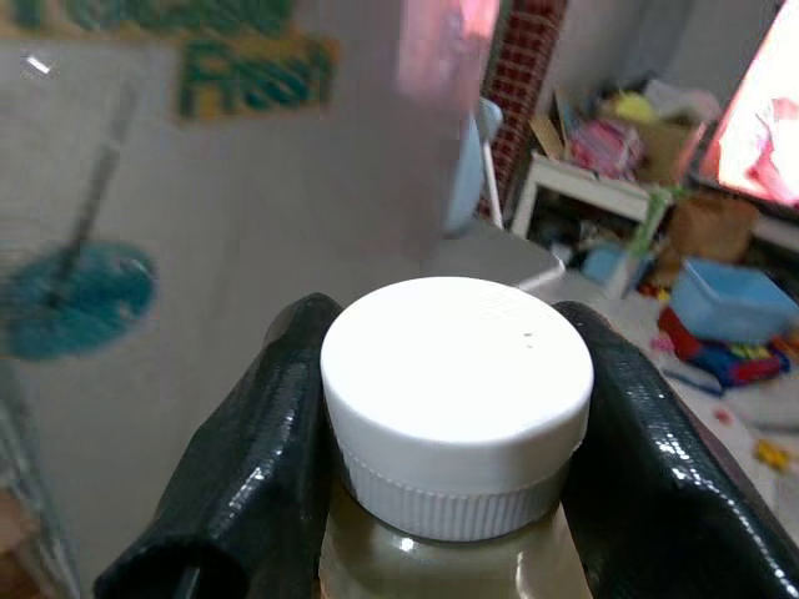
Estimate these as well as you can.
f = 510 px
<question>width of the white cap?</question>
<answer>about 0.03 m</answer>
